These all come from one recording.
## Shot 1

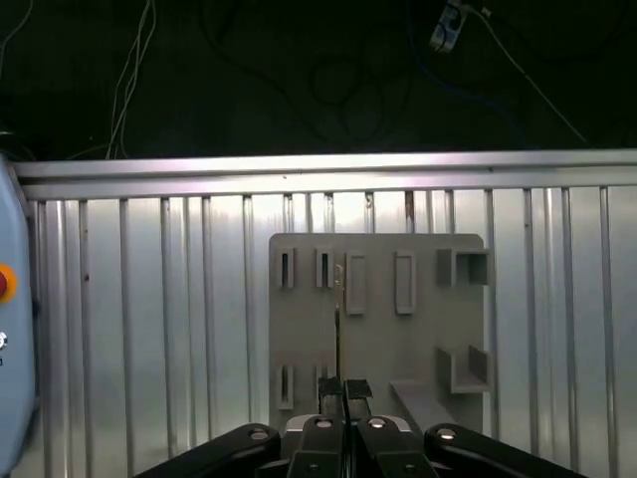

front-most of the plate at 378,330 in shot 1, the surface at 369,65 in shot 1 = plate at 378,330 in shot 1
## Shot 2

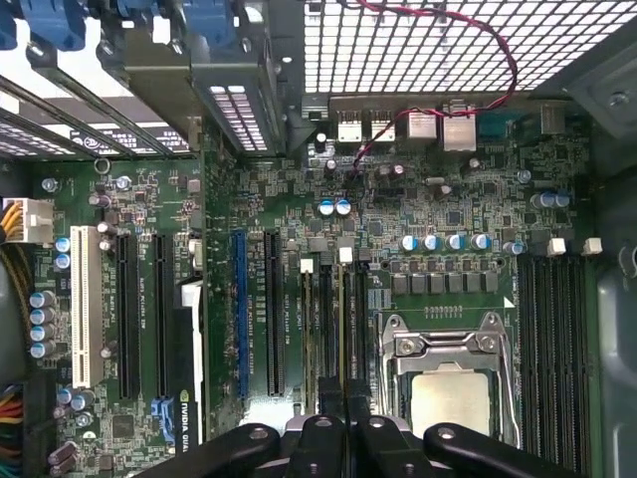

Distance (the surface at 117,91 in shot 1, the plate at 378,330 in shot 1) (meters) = 1.193
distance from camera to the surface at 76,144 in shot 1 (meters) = 1.191
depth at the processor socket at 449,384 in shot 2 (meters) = 0.216
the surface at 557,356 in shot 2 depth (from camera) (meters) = 0.224
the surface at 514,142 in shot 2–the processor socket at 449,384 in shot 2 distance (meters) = 0.143
